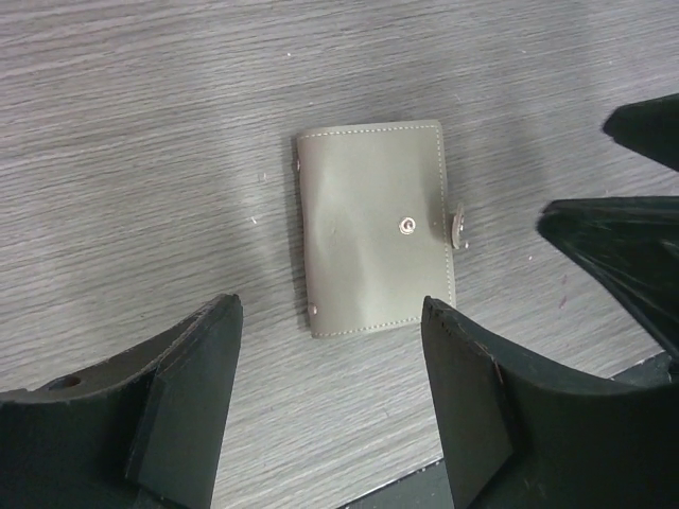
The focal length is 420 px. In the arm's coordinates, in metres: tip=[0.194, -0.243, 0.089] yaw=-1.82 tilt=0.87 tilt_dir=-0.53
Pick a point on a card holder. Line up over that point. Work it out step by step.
Card holder: at (378, 251)
Going straight down, the gripper lands at: (288, 283)
Gap right in the image ≈ 0.041 m
Gap up in the image ≈ 0.018 m
Image right, in the arm's axes = (cos(yaw), sin(yaw)) = (cos(-1.82), sin(-1.82)) = (-0.247, -0.969)
Image up, in the arm's axes = (-sin(yaw), cos(yaw)) = (0.969, -0.247)
Move = gap right × image right + gap up × image up = 0.041 × (-0.247, -0.969) + 0.018 × (0.969, -0.247) = (0.007, -0.044) m
Goal = tip + move = (0.194, -0.243) + (0.007, -0.044) = (0.201, -0.287) m
Length of the move = √(0.007² + (-0.044)²) = 0.045 m
Lined up already (within 0.02 m)? 0.045 ≥ 0.02, so no
